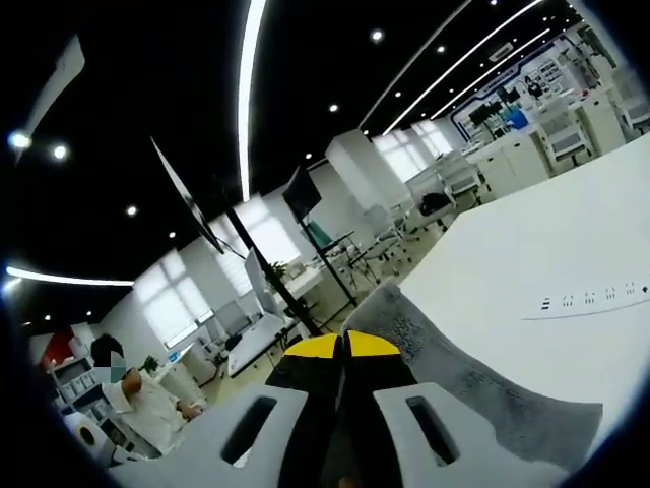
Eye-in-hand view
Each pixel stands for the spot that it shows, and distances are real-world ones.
The direct distance between pixel 208,311 and pixel 502,287 works out to 4.92 m.
From the viewpoint of this photo, pixel 430,206 is 2.33 m away.
The distance from pixel 263,204 to pixel 273,71 is 3.09 m.
